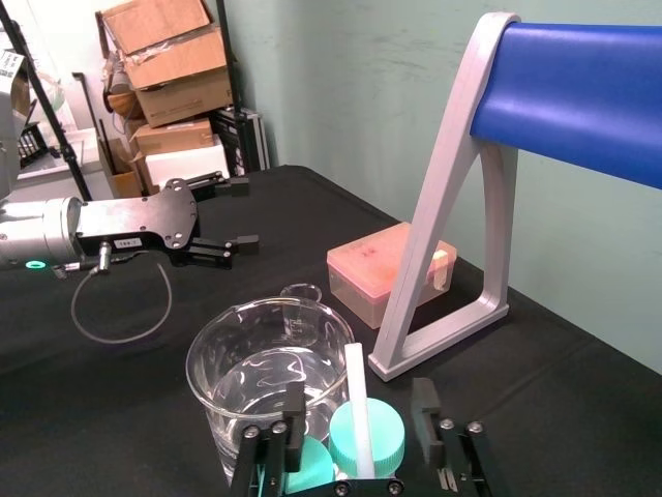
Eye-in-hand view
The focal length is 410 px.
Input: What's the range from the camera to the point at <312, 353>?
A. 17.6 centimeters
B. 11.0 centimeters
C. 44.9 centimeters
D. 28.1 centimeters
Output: D.
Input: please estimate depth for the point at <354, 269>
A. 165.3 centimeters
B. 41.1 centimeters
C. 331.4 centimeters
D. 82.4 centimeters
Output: B.
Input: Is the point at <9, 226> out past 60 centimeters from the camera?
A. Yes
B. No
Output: B.
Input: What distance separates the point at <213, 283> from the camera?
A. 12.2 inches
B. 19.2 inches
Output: B.
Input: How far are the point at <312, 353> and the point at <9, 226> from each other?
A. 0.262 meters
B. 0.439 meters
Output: A.
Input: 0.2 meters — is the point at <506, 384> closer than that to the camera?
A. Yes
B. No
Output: B.
